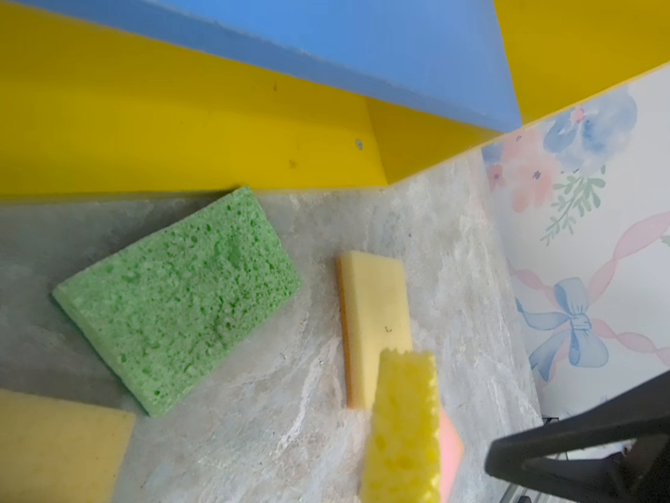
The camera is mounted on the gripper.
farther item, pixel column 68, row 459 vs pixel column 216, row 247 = Pixel column 216, row 247.
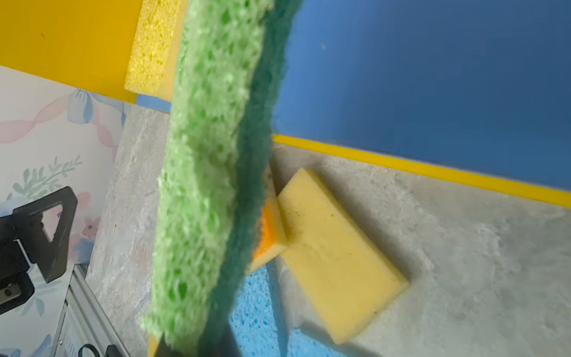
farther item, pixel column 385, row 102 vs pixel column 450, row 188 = Pixel column 450, row 188.
